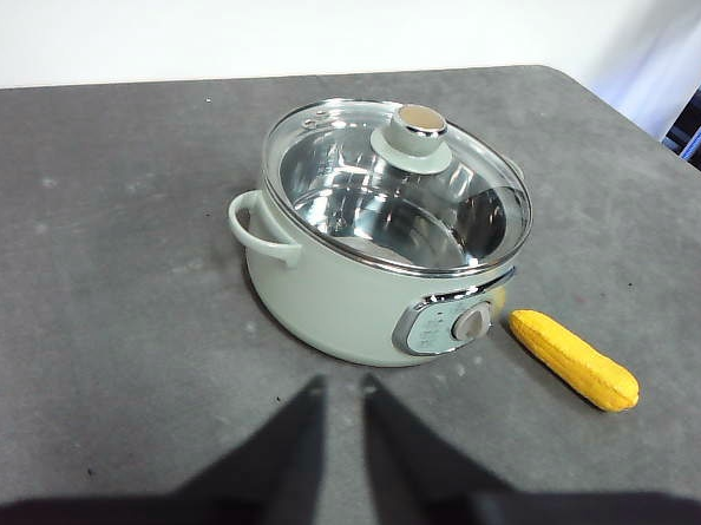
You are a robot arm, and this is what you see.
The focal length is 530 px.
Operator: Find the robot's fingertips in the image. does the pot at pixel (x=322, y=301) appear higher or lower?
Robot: The pot at pixel (x=322, y=301) is higher in the image.
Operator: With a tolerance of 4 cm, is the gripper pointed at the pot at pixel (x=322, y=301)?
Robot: No
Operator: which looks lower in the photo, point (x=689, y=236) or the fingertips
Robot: The fingertips are lower in the photo.
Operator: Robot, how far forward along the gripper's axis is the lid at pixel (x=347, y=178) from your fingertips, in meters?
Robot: Approx. 0.43 m.
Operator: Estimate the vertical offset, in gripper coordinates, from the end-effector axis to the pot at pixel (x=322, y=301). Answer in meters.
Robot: You'd move 0.09 m down.
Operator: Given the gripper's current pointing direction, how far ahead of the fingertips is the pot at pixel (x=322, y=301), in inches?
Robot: That'd be 11 in.
